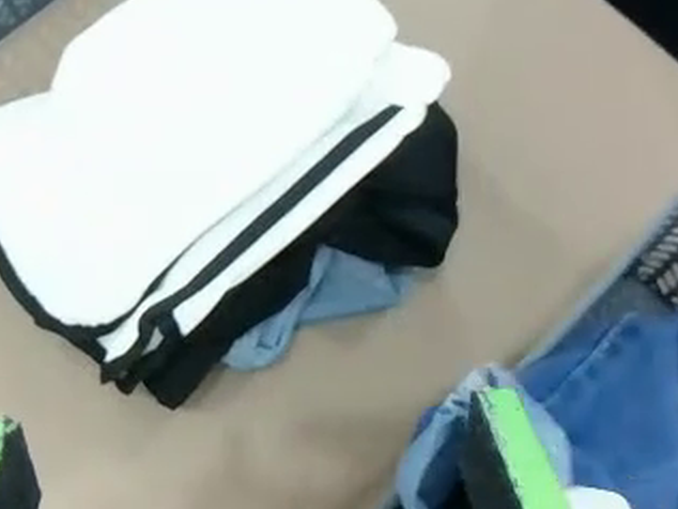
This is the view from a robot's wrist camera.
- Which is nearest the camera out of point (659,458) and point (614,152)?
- Closer: point (659,458)
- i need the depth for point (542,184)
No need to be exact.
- Maybe 50 cm.
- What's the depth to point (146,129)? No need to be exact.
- Maybe 41 cm.
